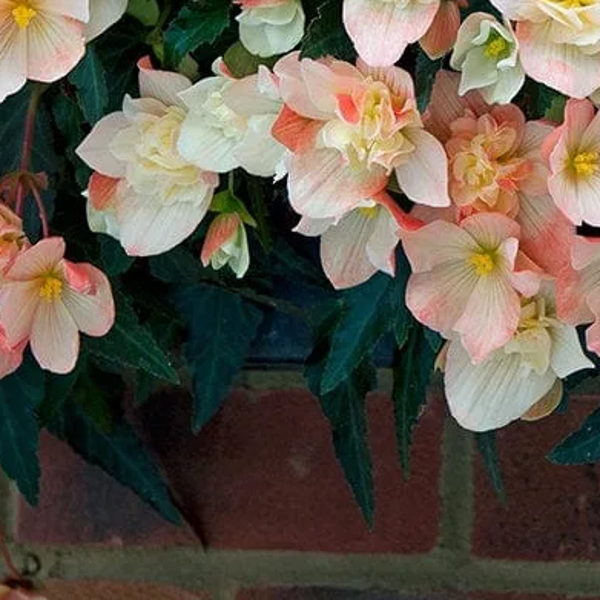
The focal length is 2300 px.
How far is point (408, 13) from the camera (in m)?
0.613
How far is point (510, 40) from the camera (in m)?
0.622
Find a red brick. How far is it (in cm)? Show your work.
Position in the image: (296, 478)
Endpoints: (158, 450), (438, 502)
Apparent size = sqrt((438 - 158)^2 + (502 - 450)^2) = 285 px
Actual size: about 11.1 cm
Depth = focal length * actual size / apparent size = 2300 * 11.1 / 285 = 89.6 cm
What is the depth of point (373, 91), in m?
0.620
